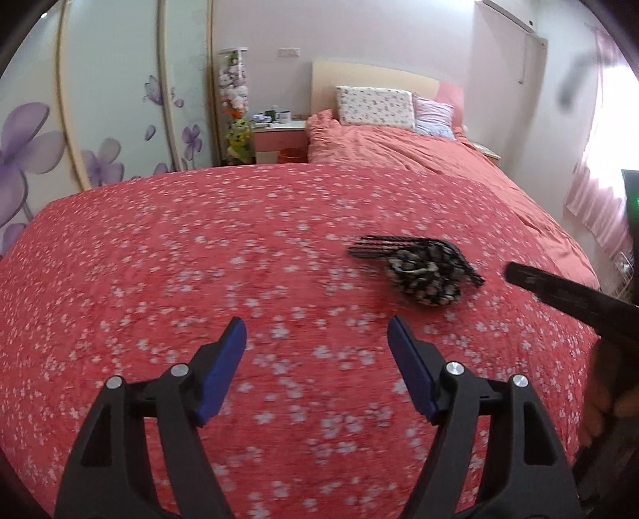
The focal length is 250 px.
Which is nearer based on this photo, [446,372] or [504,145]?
[446,372]

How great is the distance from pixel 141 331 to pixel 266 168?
1.072 feet

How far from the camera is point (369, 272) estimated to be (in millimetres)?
228

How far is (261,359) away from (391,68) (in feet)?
7.748

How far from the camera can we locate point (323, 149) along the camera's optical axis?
4.128 ft

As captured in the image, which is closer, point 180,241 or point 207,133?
point 180,241

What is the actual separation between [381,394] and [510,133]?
3265 millimetres

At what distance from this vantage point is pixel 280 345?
6.68 inches

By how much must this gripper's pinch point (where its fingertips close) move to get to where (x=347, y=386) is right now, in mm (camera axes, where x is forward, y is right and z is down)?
(18, 20, 49)

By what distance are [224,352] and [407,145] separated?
65.67 inches

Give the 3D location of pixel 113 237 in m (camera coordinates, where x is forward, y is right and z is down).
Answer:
(0.250, -0.281, -0.033)

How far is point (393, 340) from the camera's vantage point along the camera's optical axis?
0.106 m

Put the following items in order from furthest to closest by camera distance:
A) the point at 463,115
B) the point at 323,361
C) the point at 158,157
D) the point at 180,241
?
the point at 463,115 → the point at 158,157 → the point at 180,241 → the point at 323,361

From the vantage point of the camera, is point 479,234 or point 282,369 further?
point 479,234

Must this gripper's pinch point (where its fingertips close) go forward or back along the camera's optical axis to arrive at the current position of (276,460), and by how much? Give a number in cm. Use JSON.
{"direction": "back", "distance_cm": 2.1}

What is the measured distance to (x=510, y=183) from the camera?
121.5 cm

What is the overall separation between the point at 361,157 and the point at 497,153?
2.250m

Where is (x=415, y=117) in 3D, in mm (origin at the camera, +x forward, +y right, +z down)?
(1712, 824, -1224)

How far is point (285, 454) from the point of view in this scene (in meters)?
0.112

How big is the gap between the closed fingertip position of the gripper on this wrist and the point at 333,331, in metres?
0.055

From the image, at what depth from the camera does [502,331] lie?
0.178m

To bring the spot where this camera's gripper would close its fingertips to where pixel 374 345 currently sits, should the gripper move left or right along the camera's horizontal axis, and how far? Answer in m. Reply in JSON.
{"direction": "right", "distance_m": 0.042}

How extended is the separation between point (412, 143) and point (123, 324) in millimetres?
1767

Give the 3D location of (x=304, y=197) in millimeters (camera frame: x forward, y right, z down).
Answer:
(325, -18, -87)

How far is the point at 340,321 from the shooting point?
18.8cm

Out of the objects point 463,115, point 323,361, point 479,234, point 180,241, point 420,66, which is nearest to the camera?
point 323,361

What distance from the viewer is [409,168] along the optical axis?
111.8 cm
